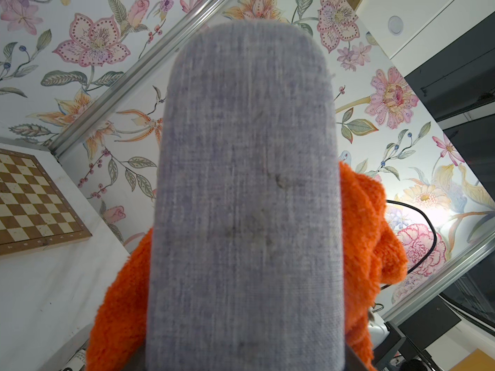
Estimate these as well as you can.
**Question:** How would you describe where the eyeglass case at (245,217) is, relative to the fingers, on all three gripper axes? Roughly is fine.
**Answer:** 0 centimeters right, 5 centimeters up and 0 centimeters back to get there.

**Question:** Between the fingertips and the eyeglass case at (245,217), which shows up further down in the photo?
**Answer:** In the photo, the fingertips appear further down.

